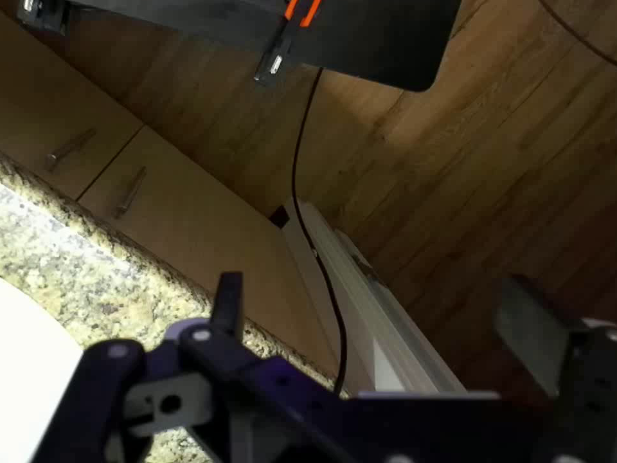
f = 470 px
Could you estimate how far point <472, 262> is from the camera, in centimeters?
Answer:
Roughly 180.1 centimeters.
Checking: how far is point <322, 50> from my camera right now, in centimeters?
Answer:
It's roughly 61.2 centimeters from the lens.
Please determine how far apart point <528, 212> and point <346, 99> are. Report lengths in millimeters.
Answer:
Around 819 millimeters.
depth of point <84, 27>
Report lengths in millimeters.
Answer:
1229 millimeters, roughly.
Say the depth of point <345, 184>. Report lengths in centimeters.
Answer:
Somewhere near 157.8 centimeters.
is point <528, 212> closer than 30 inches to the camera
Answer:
No
